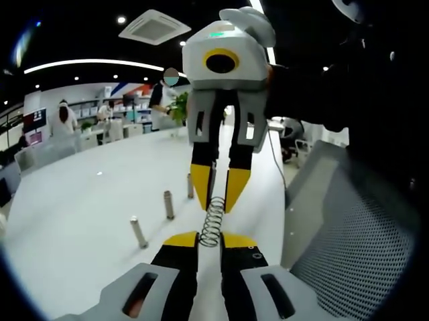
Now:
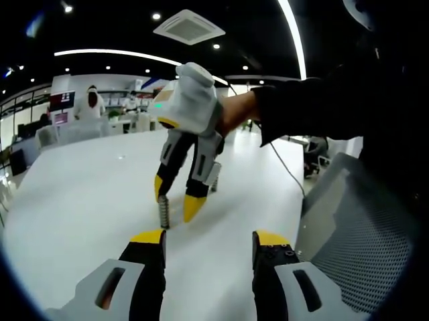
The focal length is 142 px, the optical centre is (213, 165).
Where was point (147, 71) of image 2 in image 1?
[115, 76]
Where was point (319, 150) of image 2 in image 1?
[295, 134]
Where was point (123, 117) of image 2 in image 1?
[96, 127]
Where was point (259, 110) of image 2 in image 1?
moved
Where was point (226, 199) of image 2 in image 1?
hidden
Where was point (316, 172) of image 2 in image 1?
[294, 156]
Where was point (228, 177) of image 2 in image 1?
hidden
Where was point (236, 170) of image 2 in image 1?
hidden
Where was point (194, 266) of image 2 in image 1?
hidden
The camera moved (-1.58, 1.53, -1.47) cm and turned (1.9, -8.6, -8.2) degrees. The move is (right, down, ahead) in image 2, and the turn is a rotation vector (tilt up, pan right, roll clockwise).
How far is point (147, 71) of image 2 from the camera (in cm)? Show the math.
In image 1: (115, 76)
Lens distortion: too large to triangulate
Estimated depth ≈ 358.1 cm
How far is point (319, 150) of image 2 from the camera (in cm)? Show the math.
In image 1: (295, 134)
Lens distortion: too large to triangulate
Estimated depth ≈ 273.4 cm
